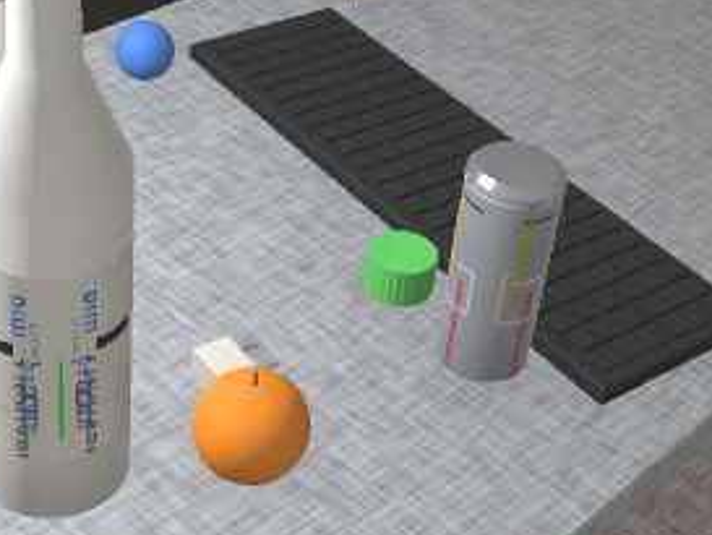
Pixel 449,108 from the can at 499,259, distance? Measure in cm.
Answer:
28.0 centimetres or so.
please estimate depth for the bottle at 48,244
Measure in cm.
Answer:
The camera is 62.3 centimetres from the bottle at 48,244.
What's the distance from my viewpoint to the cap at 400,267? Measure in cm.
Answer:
Roughly 87.2 centimetres.
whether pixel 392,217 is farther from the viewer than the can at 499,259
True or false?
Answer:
True.
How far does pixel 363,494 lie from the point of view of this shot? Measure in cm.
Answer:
I'd estimate 76.0 centimetres.
